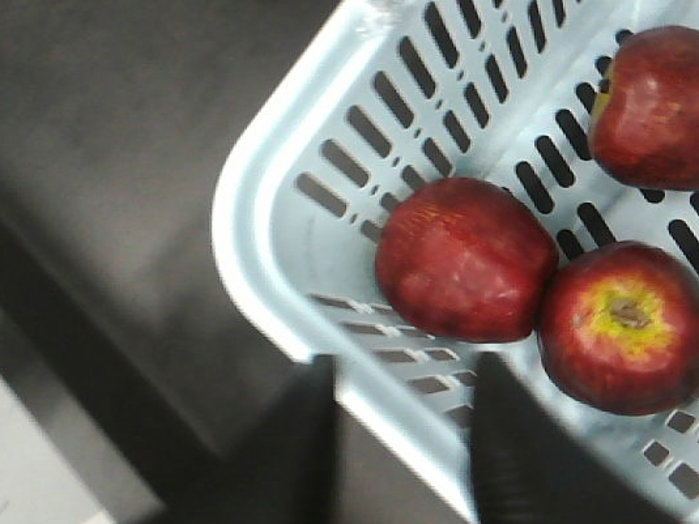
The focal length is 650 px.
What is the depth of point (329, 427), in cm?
10.1
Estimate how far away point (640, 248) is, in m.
0.277
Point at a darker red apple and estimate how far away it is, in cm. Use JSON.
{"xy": [629, 320], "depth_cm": 25.5}
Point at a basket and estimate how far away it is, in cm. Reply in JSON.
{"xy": [460, 64], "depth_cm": 28.3}
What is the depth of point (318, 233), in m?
0.265
